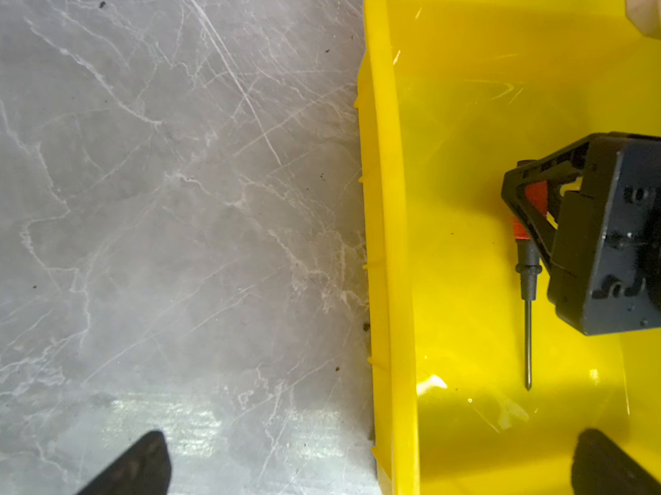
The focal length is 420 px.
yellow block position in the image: No yellow block in this image
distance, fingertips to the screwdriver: 178 millimetres
